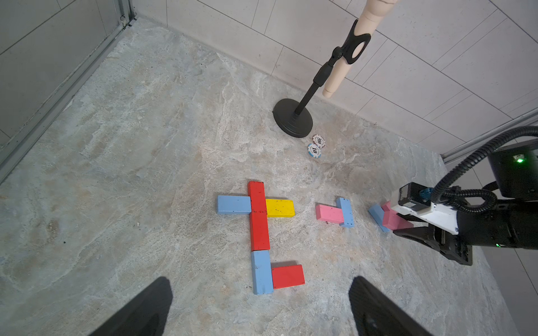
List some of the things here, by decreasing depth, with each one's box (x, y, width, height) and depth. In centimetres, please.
1. poker chip: [312, 134, 14, 14]; 50.3 cm
2. black microphone stand: [273, 20, 98, 118]; 48.5 cm
3. poker chip: [308, 143, 13, 15]; 48.0 cm
4. blue block: [368, 204, 22, 28]; 45.7 cm
5. blue block: [337, 197, 17, 31]; 42.4 cm
6. yellow block: [266, 199, 29, 18]; 35.9 cm
7. red block: [247, 181, 23, 70]; 32.4 cm
8. blue block: [217, 195, 35, 19]; 32.4 cm
9. red block: [272, 265, 33, 24]; 31.1 cm
10. beige mannequin arm: [323, 0, 75, 98]; 30.6 cm
11. blue block: [251, 250, 23, 45]; 29.5 cm

